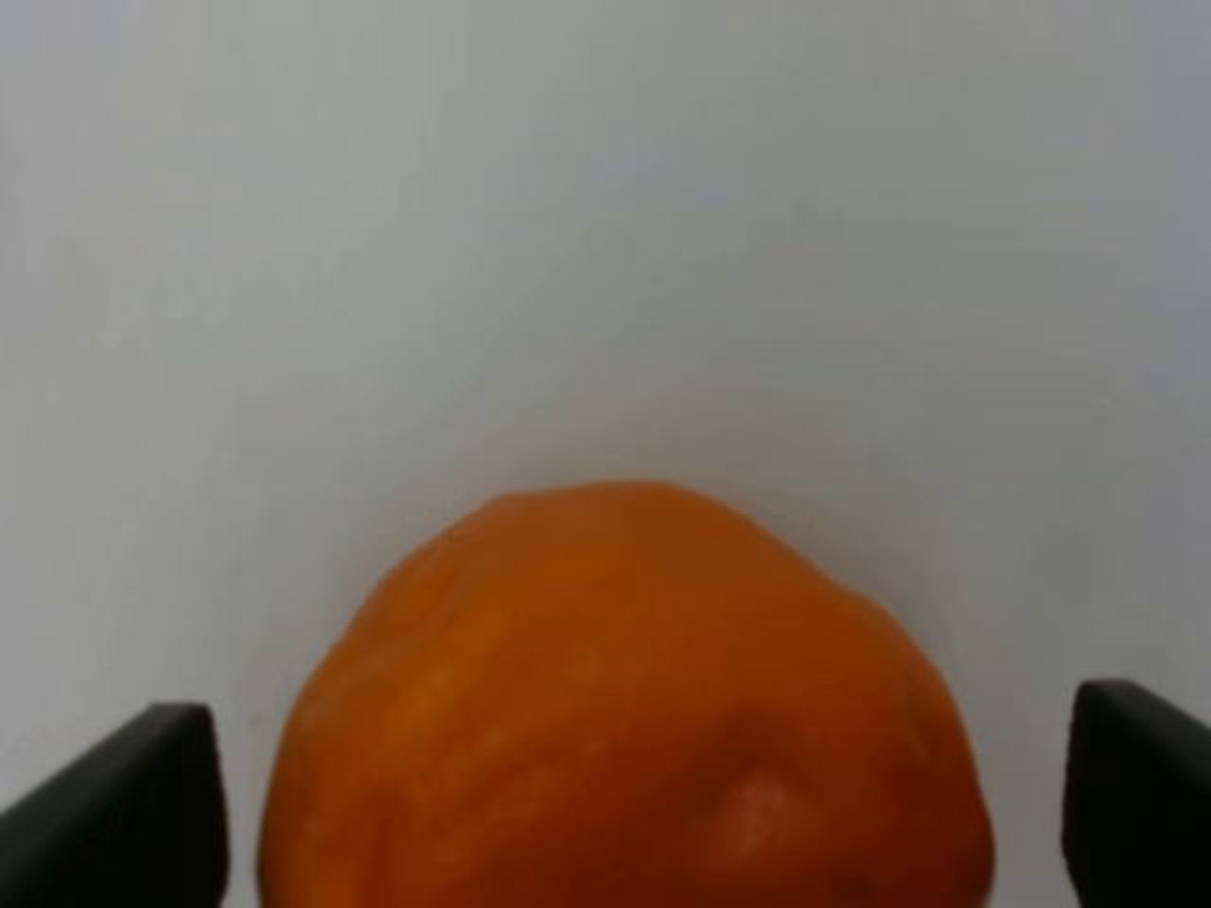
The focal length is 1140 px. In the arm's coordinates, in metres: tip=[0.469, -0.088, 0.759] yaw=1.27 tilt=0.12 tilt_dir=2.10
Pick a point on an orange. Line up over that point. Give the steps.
Orange: at (625, 702)
Where the gripper would land: (647, 755)
Error right in the image ~ -0.005 m
Error up in the image ~ 0.018 m
Image right, in the arm's axes = (cos(yaw), sin(yaw)) = (cos(1.27), sin(1.27)) = (0.296, 0.955)
Image up, in the arm's axes = (-sin(yaw), cos(yaw)) = (-0.955, 0.296)
Move = error right * image right + error up * image up = -0.005 * (0.296, 0.955) + 0.018 * (-0.955, 0.296) = (-0.019, 0.001) m
New position = tip + move = (0.469, -0.088) + (-0.019, 0.001) = (0.450, -0.087) m
Length of the move = sqrt((-0.019)**2 + 0.001**2) = 0.019 m
Lined up before the move (within 0.02 m)? 0.019 < 0.02, so yes
